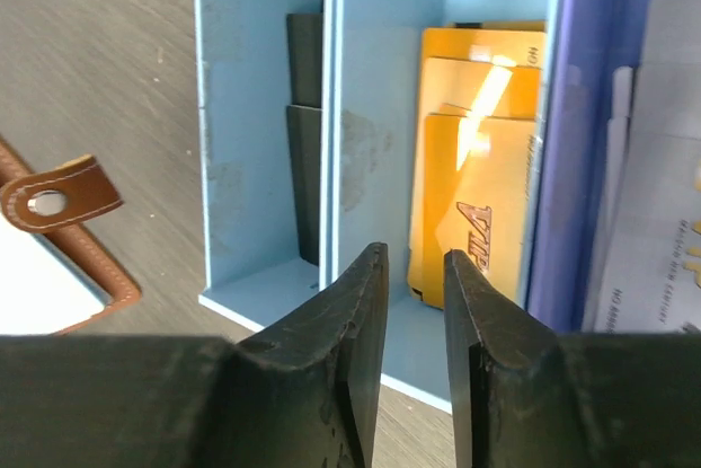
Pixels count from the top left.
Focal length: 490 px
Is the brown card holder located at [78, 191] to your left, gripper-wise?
Yes.
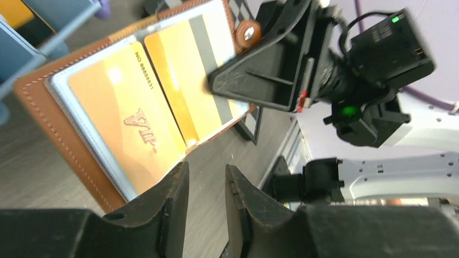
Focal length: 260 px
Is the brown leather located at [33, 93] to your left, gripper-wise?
Yes.
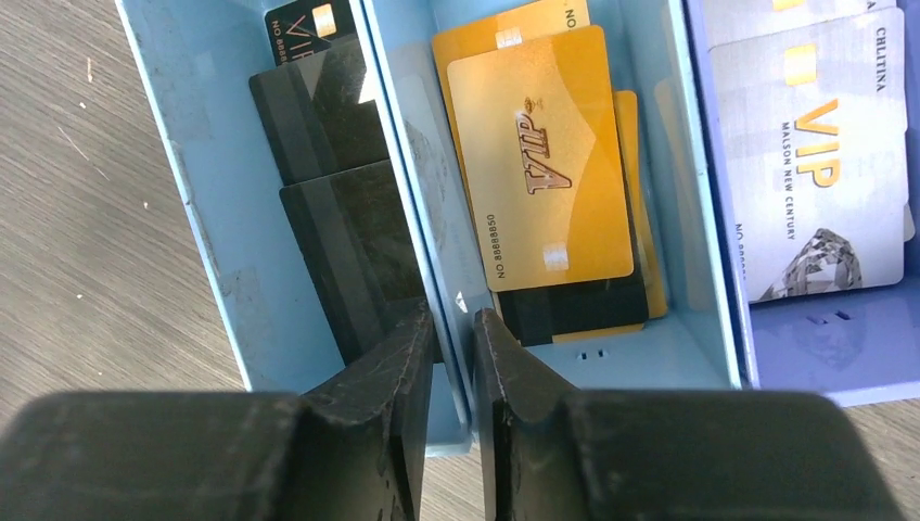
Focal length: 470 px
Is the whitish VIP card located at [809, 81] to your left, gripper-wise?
No.
